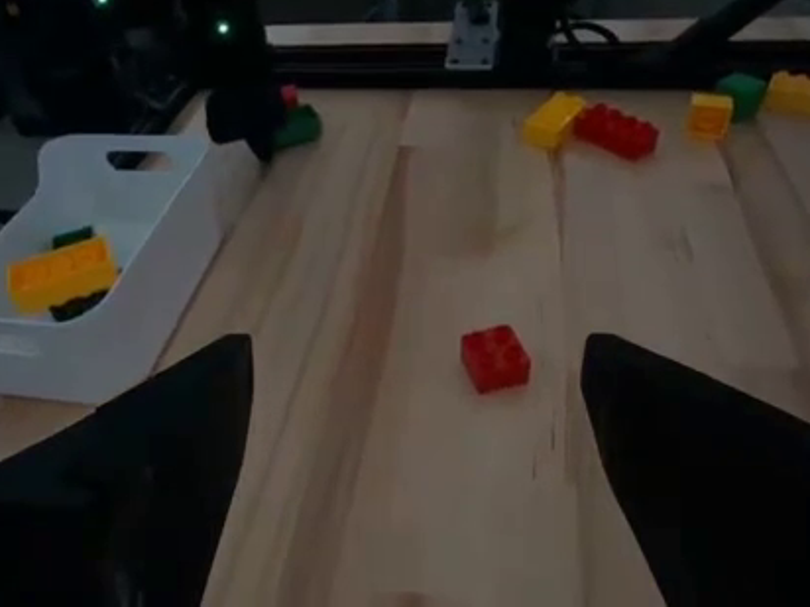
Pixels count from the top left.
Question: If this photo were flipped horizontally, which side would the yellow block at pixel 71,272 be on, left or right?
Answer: right

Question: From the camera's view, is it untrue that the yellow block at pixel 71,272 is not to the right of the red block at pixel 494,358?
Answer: no

